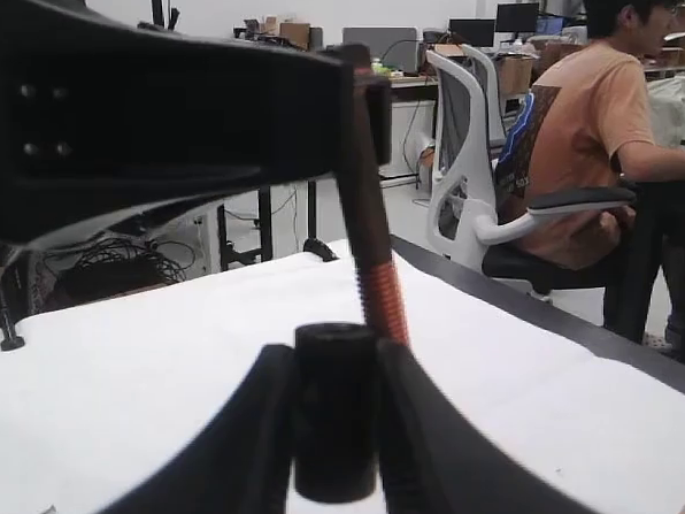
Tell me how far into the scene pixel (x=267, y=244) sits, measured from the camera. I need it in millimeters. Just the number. 2416
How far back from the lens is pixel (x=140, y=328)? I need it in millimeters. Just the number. 629
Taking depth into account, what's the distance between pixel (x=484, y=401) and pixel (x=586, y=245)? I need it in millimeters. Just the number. 1155
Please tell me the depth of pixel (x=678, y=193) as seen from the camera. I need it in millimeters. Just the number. 1249
